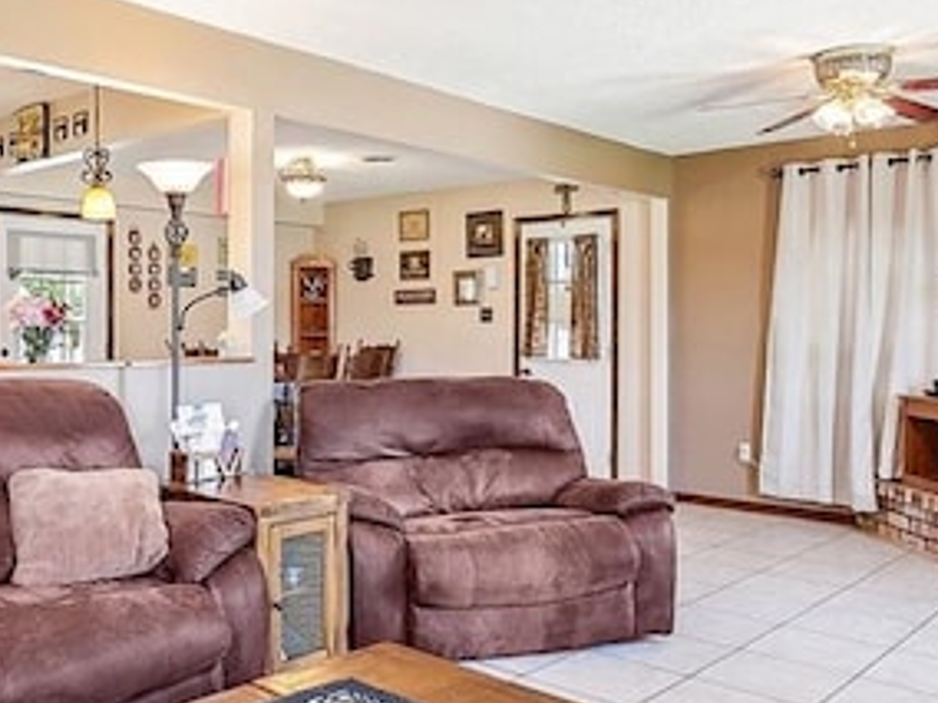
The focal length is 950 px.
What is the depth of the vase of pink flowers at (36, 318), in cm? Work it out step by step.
Endpoints: (32, 283), (32, 363)
Real size ≈ 29.7 cm
Apparent size = 363 − 283 = 80 px
Depth = focal length × real size ÷ apparent size = 950 × 29.7 ÷ 80 = 352.7 cm
